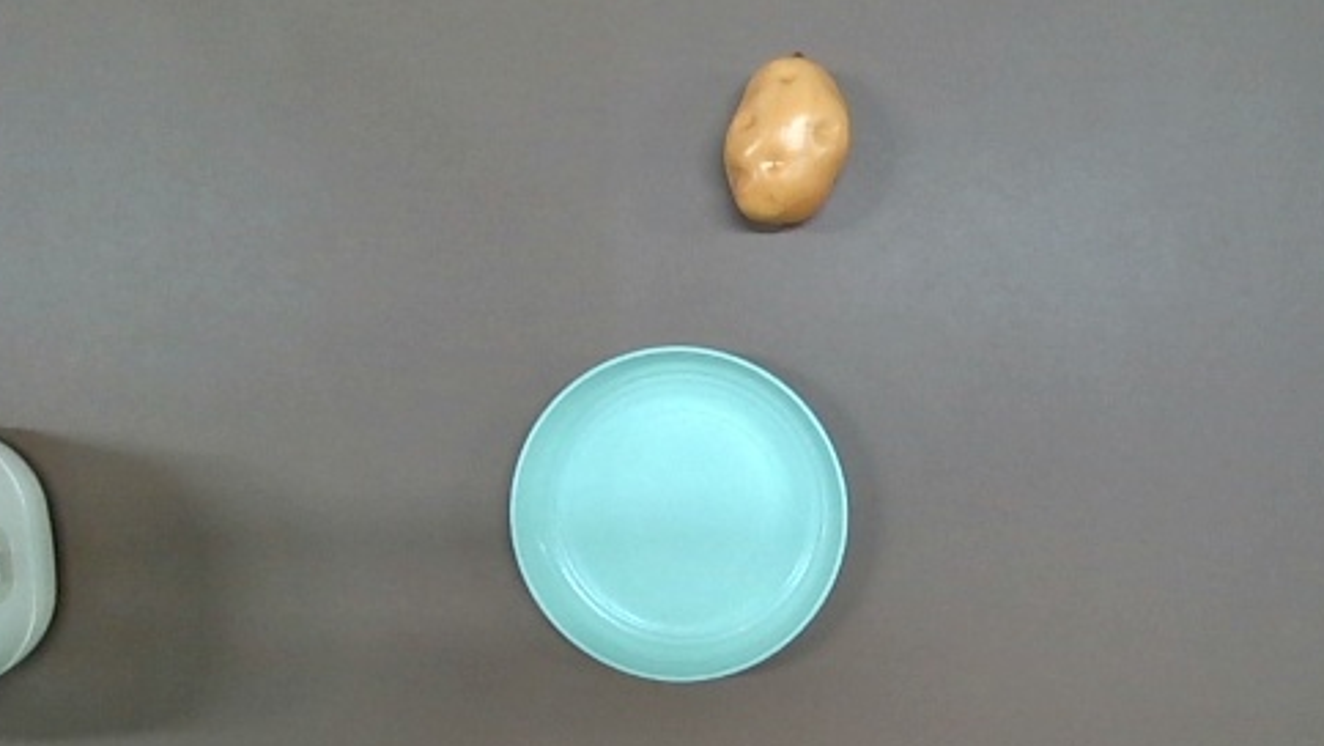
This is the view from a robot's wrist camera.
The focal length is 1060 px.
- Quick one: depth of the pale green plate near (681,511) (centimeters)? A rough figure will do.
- 64 centimeters.
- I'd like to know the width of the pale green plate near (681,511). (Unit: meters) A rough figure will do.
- 0.20 meters.
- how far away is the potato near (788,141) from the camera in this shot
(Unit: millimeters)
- 575 millimeters.
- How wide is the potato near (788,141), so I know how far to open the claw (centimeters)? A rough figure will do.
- 7 centimeters.
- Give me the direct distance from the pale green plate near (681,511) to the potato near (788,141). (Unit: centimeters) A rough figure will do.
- 22 centimeters.
